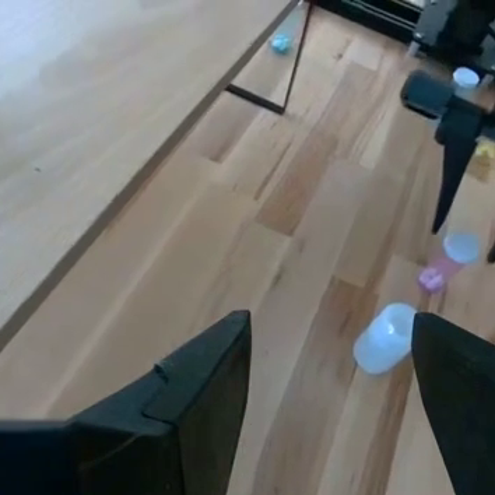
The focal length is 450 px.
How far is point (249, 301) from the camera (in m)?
0.356
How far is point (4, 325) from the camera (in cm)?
16.8
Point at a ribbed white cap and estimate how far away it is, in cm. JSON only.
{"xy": [459, 244], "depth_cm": 35.5}
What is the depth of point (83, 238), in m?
0.195
